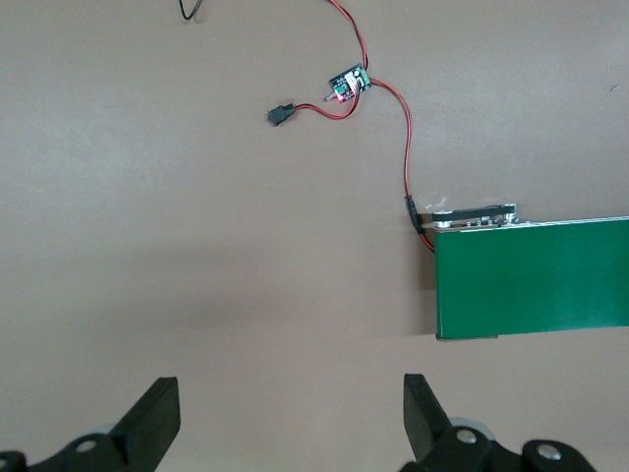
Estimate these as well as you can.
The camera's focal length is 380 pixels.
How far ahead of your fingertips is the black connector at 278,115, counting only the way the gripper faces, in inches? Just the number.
15.2
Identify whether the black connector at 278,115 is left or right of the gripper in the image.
left
